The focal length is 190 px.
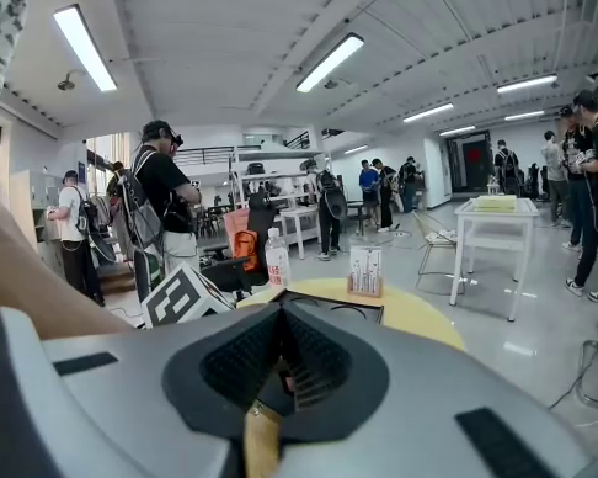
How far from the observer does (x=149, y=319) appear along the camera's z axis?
128 mm

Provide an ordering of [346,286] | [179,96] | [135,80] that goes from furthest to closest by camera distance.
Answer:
1. [179,96]
2. [135,80]
3. [346,286]

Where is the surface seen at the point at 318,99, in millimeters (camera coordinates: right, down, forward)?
(416, -2721, 3025)

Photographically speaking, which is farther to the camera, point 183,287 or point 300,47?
point 300,47

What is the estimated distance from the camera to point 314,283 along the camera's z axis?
643mm

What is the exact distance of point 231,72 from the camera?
6.062 ft

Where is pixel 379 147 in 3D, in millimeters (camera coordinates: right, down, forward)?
(2294, -2496, 4579)

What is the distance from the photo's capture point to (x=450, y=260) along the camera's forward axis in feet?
6.595

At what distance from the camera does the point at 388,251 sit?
106.89 inches

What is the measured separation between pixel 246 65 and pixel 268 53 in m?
0.369

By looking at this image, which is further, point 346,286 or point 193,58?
point 193,58

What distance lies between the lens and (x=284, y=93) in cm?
264.4

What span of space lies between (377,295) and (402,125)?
566.4 cm

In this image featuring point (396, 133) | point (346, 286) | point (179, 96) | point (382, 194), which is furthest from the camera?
point (396, 133)

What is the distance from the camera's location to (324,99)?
3.061 meters

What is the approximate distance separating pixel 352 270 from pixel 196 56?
8.948 feet

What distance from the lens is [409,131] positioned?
4.366 metres

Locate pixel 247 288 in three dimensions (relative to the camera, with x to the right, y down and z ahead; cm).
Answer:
(-36.7, 36.9, 131.6)

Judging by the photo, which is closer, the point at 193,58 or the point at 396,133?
the point at 193,58

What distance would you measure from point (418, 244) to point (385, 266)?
974 millimetres

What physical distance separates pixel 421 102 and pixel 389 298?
5.113 metres

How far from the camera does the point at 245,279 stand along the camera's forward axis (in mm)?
1290

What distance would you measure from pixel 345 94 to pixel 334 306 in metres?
3.949
